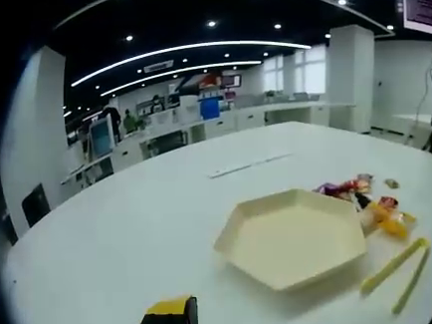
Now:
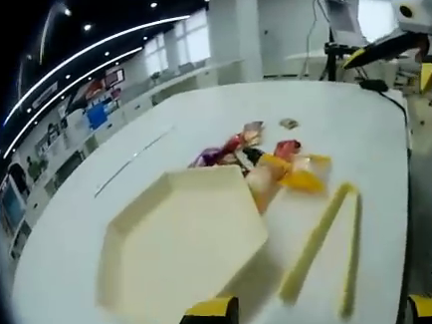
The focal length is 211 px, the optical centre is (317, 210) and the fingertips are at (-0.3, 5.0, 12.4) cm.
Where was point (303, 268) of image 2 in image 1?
[379, 279]
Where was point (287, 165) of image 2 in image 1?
[386, 214]
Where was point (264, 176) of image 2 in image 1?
[369, 217]
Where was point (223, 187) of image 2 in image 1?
[338, 215]
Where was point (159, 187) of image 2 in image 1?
[286, 197]
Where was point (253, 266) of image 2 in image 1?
[347, 267]
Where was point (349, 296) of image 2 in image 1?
[402, 304]
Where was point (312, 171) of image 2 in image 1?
[401, 224]
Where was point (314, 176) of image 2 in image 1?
[402, 228]
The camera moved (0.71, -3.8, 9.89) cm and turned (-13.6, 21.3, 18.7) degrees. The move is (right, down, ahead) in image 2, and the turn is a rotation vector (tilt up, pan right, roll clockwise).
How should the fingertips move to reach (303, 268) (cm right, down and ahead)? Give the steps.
Same point in image 1: (379, 279)
Lens distortion: small
Without the rotation = (379, 279) rotated by (13.6, -21.3, -18.7) degrees = (308, 216)
Parallax in y = 216 - 268 = -52 px
Pixels from centre = 216 - 210 = 6 px
Depth = (focal length × move down - pixels from centre × move ahead) / parallax = (211 × (-3.8) - 6 × 9.89) / (-52) = (-801.8 - 59.34) / (-52) = -861.14 / (-52) = 16.6 cm
Right of the camera = (x - centre x) × depth / focal length = (303 - 317) × 16.6 / 211 = -1.1 cm
Down from the camera = (y - centre y) × depth / focal length = (268 - 210) × 16.6 / 211 = 4.6 cm
From the fingertips = (right, down, depth) - fingertips = (-1.1, 4.6, 16.6) - (-0.3, 5.0, 12.4) = (-0.8, -0.4, 4.2) cm
If I closed now, would that point be between the fingertips? no
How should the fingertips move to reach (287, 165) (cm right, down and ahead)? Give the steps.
Same point in image 1: (386, 214)
Lens distortion: too large to triangulate
Estimated depth ≈ 24.2 cm
Right of the camera = (x - centre x) × depth / focal length = (287 - 317) × 24.2 / 211 = -3.4 cm
Down from the camera = (y - centre y) × depth / focal length = (165 - 210) × 24.2 / 211 = -5.2 cm
From the fingertips = (right, down, depth) - fingertips = (-3.4, -5.2, 24.2) - (-0.3, 5.0, 12.4) = (-3.1, -10.2, 11.8) cm
If I closed now, would that point be between the fingertips? no
